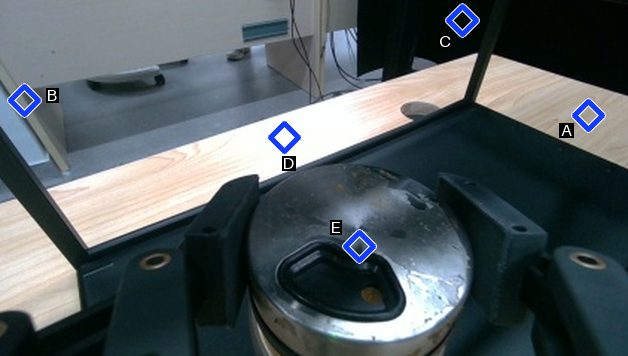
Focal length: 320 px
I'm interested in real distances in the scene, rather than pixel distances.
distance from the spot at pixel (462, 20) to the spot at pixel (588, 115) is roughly 1.07 meters
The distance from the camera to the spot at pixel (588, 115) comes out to 0.41 meters.
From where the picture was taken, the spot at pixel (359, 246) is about 0.07 meters away.
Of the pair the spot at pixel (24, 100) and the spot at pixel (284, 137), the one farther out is the spot at pixel (24, 100).
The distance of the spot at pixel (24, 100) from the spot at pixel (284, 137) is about 1.18 meters.
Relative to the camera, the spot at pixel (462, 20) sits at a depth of 1.29 meters.
